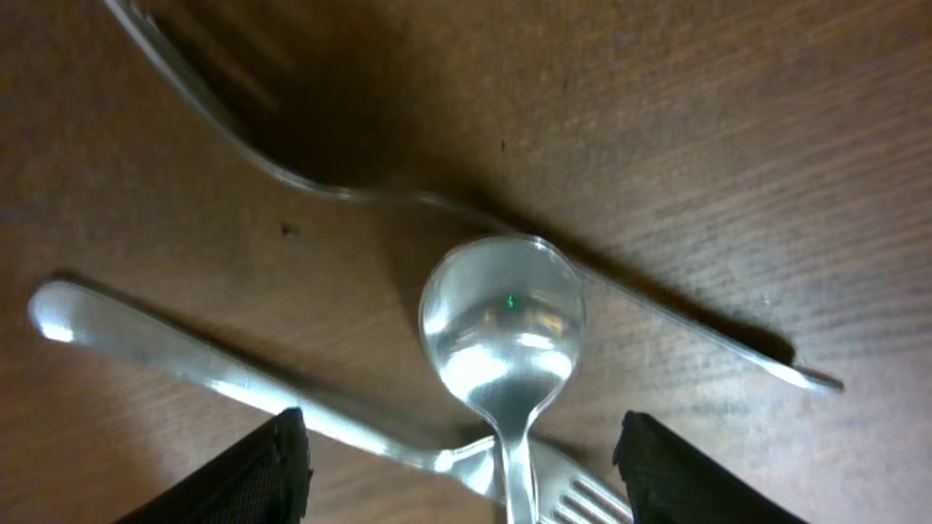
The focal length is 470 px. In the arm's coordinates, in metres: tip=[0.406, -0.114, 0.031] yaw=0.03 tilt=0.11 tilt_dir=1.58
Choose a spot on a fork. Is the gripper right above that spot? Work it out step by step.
Fork: at (583, 497)
Going straight down, the gripper lands at: (461, 341)
Error right in the picture ≈ 0.039 m
Error up in the picture ≈ -0.055 m
Picture right, in the arm's axes = (cos(yaw), sin(yaw)) = (cos(0.03), sin(0.03)) = (1.000, 0.030)
Picture up, in the arm's axes = (-sin(yaw), cos(yaw)) = (-0.030, 1.000)
Move = error right × picture right + error up × picture up = 0.039 × (1.000, 0.030) + (-0.055) × (-0.030, 1.000) = (0.041, -0.054) m
Goal = tip + move = (0.406, -0.114) + (0.041, -0.054) = (0.447, -0.168) m
Length of the move = √(0.041² + (-0.054)²) = 0.068 m
Lined up (within 0.02 m)? 0.068 ≥ 0.02, so no
